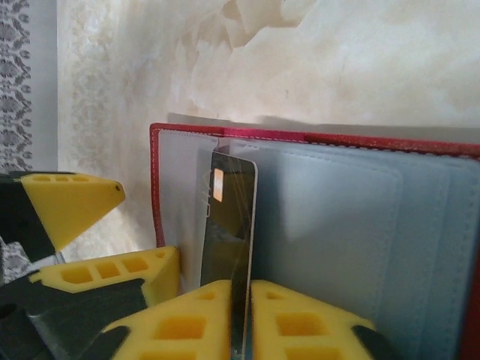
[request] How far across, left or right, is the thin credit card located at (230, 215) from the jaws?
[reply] 0.4 cm left.
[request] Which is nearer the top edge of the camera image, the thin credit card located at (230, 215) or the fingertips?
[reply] The thin credit card located at (230, 215).
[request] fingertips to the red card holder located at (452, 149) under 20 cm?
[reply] Yes.
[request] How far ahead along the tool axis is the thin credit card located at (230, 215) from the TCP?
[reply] 1.8 cm.
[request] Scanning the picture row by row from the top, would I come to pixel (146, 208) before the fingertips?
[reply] Yes.
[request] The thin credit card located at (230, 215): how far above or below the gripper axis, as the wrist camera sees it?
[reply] 1.8 cm up.
